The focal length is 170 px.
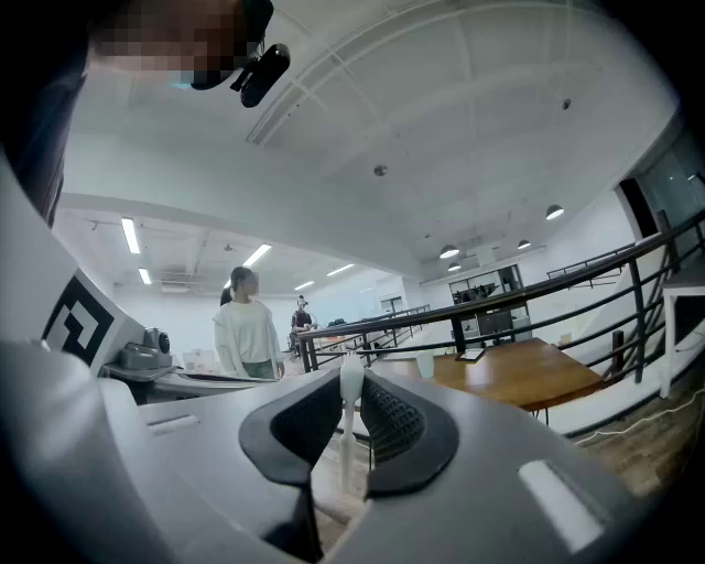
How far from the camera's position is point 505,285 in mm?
5038

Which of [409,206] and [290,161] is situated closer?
[290,161]

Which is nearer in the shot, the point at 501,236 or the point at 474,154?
the point at 474,154

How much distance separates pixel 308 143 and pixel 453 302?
714.2 centimetres

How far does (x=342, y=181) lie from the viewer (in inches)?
107.57

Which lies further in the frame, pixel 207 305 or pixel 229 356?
pixel 207 305

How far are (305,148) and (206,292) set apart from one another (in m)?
5.614

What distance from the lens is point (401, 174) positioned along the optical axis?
274.9cm

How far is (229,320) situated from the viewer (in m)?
1.067

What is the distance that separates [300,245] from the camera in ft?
7.059

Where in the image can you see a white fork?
(351, 418)

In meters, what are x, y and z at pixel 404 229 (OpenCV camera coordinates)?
(1.518, -1.573, 4.612)

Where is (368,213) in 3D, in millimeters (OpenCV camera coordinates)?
(355, -1586, 3571)

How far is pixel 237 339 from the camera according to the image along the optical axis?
3.495 ft

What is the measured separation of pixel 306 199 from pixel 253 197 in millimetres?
804

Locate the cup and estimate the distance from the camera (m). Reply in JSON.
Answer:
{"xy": [424, 365], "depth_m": 0.688}

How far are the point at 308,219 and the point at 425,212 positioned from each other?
10.442ft

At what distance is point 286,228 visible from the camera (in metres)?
1.912

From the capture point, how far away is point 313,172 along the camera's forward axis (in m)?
2.399
